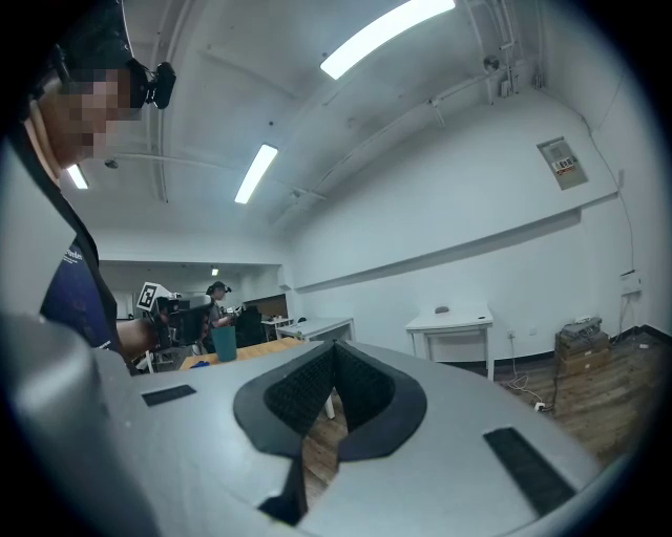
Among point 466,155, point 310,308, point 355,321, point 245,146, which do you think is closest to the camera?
point 466,155

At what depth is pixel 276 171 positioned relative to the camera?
2563mm

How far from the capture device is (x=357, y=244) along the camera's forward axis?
262.7 cm

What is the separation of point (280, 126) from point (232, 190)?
1746 millimetres

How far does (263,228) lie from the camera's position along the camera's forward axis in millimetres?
3926

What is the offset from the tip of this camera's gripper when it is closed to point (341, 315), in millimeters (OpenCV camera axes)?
(117, 949, 2995)

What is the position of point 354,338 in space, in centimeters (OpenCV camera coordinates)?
(34.0, 137.2, 281.6)

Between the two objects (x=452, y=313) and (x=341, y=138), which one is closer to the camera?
(x=452, y=313)

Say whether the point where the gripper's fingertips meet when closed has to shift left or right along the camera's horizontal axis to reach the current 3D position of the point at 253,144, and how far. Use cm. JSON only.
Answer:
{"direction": "left", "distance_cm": 125.4}

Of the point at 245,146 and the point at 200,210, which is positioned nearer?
the point at 245,146

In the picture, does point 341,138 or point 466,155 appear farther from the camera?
point 341,138

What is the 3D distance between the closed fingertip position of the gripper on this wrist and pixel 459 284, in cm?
221.5

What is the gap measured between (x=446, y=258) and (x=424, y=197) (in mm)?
847

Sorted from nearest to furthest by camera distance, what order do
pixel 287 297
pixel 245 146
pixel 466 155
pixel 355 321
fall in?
pixel 466 155 < pixel 245 146 < pixel 355 321 < pixel 287 297

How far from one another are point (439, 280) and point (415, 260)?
0.433 meters

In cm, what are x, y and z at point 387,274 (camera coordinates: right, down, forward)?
(81.3, 13.9, 242.2)

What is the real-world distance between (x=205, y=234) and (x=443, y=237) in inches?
173.97

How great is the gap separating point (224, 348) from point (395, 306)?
2.250 metres

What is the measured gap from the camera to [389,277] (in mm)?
2406

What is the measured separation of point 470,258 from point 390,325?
59.64 inches

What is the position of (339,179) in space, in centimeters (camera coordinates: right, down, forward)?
(6.4, -162.3, 278.2)

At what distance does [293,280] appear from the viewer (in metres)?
4.096

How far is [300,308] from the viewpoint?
13.570ft

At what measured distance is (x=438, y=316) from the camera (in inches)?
63.88

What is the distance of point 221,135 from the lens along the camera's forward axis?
62.32 inches

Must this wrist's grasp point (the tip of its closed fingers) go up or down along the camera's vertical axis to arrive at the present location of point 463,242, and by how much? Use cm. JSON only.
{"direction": "up", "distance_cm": 31.3}

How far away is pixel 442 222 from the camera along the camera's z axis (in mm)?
1691
